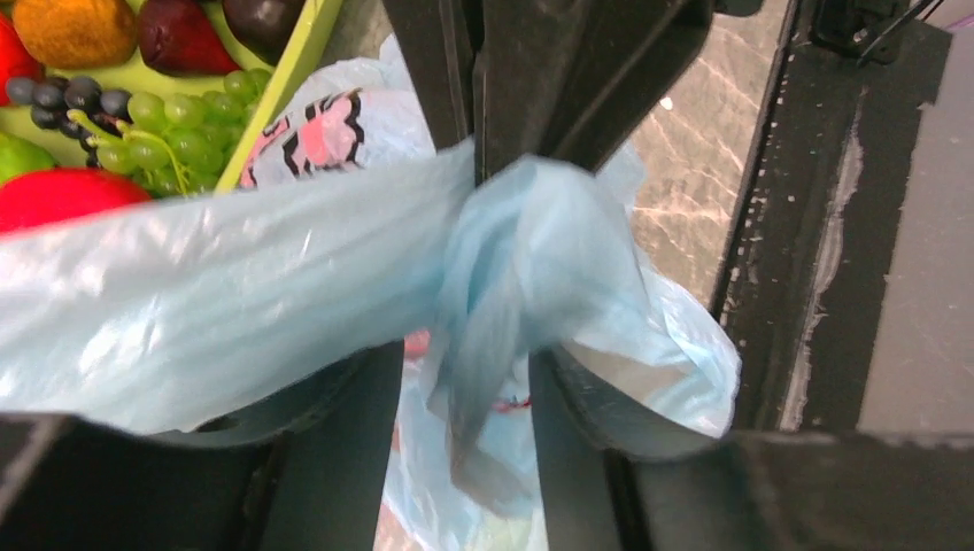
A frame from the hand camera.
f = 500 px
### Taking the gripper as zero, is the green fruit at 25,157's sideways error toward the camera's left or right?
Left

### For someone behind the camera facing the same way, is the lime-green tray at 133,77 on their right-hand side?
No

